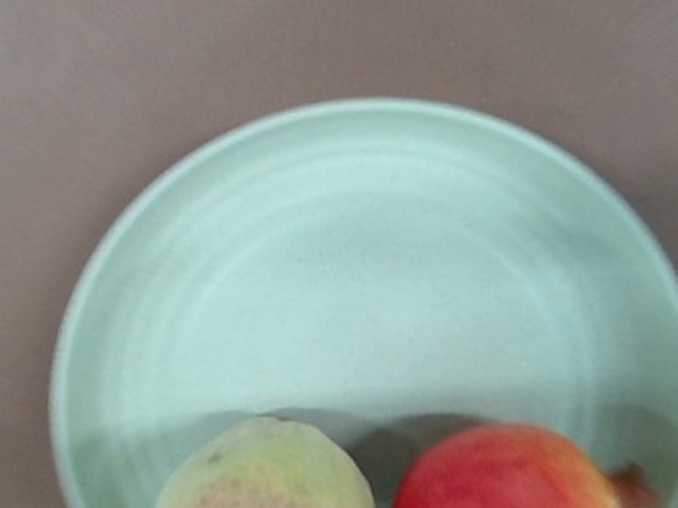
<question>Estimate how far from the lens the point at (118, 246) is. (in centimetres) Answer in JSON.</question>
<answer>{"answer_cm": 26.9}</answer>
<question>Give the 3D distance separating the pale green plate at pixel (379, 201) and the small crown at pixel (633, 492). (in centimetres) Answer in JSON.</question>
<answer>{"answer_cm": 12.9}</answer>
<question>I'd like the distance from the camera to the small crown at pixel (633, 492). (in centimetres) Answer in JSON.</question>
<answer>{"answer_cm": 26.9}</answer>
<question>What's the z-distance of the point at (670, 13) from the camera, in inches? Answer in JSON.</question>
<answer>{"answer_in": 11.2}</answer>
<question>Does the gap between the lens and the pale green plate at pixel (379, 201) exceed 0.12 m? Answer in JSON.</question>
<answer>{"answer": true}</answer>
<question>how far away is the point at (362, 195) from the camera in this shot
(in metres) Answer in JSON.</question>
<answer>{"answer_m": 0.286}</answer>
